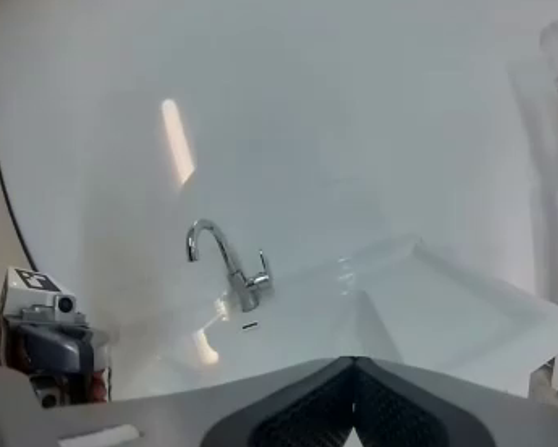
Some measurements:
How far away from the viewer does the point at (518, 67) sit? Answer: About 52.7 cm.
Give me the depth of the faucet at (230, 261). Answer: I'd estimate 67.2 cm.
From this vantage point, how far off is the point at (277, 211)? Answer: Roughly 69.6 cm.
